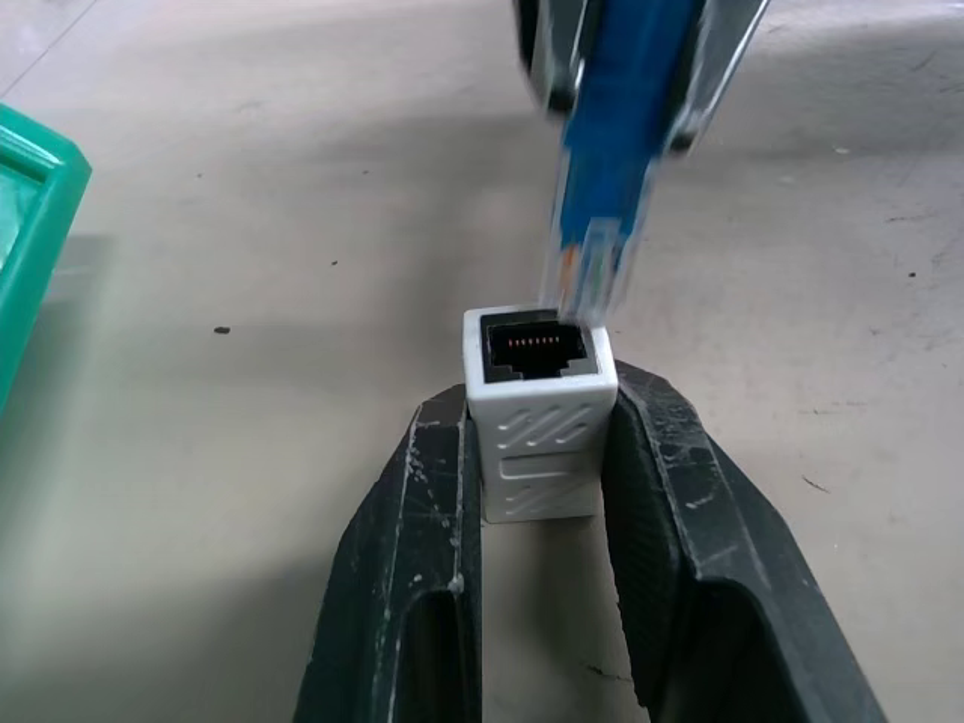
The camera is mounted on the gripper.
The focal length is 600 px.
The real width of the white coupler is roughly 1.9 cm.
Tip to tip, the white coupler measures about 3.4 cm.
